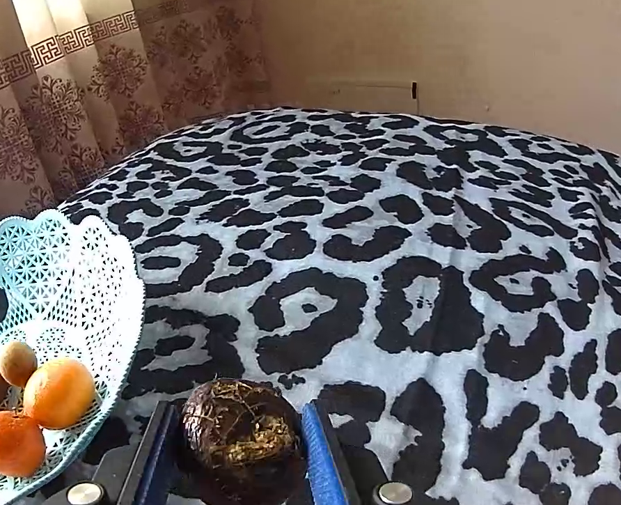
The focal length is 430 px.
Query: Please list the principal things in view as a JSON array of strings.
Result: ["light blue perforated basket", "orange fruits", "small brown fruit", "round dark brown object", "gripper", "black and white animal-print cloth", "patterned curtain", "wall"]
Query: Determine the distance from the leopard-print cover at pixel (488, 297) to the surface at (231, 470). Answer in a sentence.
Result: Measured point to point, the leopard-print cover at pixel (488, 297) and the surface at (231, 470) are 198 millimetres apart.
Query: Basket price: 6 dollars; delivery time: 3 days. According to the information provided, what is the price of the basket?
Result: 6 dollars
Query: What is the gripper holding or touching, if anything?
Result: A round, dark brown object with a fibrous top
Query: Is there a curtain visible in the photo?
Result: Yes
